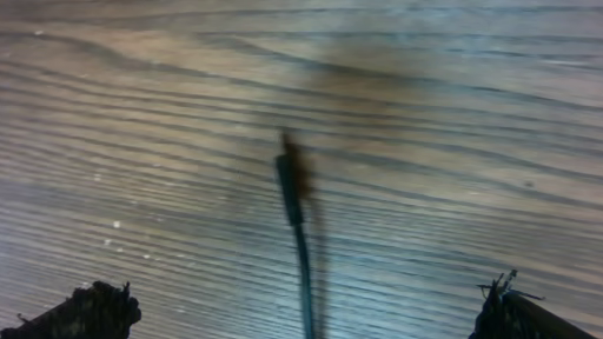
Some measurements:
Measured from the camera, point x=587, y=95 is 124 mm away.
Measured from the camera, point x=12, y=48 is 165 mm away.
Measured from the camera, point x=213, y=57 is 147 mm away.
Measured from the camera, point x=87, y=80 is 161 mm away.
